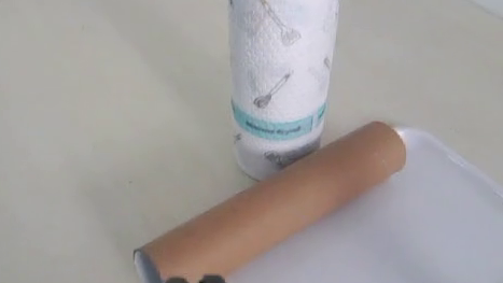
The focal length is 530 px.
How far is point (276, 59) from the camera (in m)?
0.39
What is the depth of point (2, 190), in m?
0.50
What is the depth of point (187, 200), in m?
0.49
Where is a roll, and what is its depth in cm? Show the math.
Pixel: (287, 36)
Endpoints: (229, 58), (332, 58)
Size in the image = 332 - 229 = 103 px
Physical size ≈ 7.9 cm
Distance = focal length × physical size / size in the image = 530 × 7.9 / 103 = 40.7 cm
